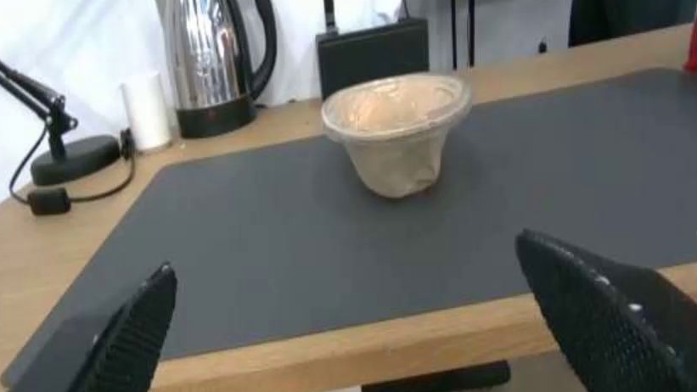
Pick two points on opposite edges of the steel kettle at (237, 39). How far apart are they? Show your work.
Real size ≈ 20.0 cm
Edge pixels: (165, 48), (276, 35)
Size in pixels = √((276 − 165)² + (48 − 35)²) = 112 px
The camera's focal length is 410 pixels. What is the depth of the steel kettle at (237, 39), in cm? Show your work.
Depth = focal length × real size / size in pixels = 410 × 20.0 / 112 = 73.2 cm
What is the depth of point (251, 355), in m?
0.267
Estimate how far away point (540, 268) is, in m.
0.109
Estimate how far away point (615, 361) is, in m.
0.085
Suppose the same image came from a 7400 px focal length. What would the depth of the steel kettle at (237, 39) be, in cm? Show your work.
Depth = focal length × real size / size in pixels = 7400 × 20.0 / 112 = 1321.4 cm
